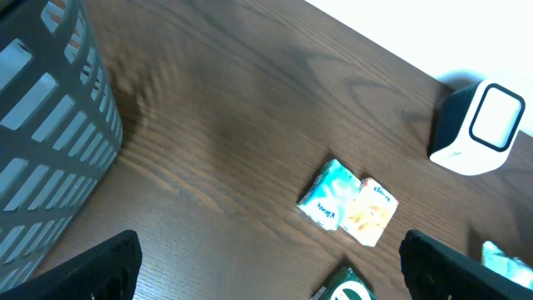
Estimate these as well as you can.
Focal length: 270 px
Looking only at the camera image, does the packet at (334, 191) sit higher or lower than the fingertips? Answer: higher
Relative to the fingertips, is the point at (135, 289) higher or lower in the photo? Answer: lower
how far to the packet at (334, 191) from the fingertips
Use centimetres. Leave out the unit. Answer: 25.2
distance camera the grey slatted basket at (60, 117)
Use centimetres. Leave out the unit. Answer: 18.4
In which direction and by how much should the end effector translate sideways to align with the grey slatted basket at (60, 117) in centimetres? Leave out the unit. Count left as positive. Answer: +14.2
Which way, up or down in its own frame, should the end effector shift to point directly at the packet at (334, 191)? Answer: down
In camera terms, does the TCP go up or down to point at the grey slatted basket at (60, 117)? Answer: up
